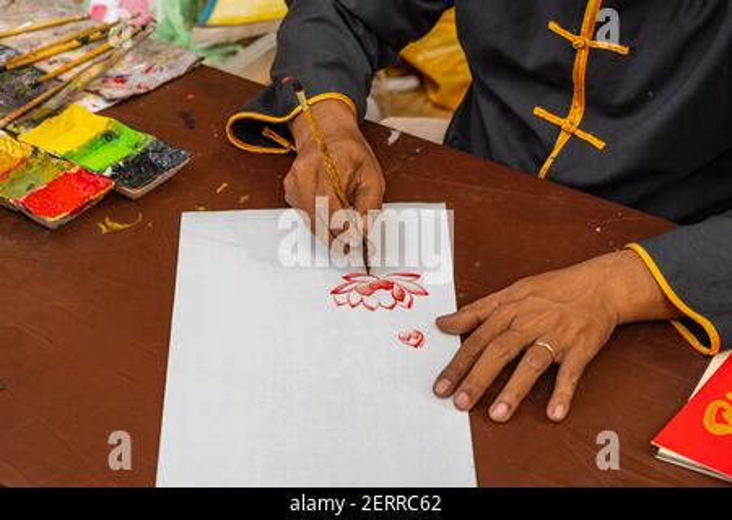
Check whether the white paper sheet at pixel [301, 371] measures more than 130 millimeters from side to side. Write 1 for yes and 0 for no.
1
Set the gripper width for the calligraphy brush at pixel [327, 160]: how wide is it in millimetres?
7 millimeters
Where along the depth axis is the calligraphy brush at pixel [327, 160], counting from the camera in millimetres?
Depth: 1006 millimeters.
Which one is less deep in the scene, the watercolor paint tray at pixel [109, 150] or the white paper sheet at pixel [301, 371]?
Going with the white paper sheet.
